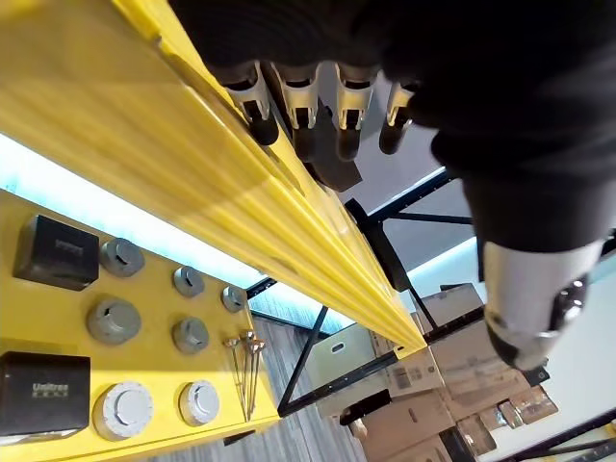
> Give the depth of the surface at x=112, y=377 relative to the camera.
Approximately 49.0 cm
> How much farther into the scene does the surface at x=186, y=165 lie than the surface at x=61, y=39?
Approximately 3.8 cm
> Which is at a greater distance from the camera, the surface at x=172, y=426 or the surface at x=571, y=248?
The surface at x=172, y=426
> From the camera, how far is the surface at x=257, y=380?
Approximately 84.5 cm
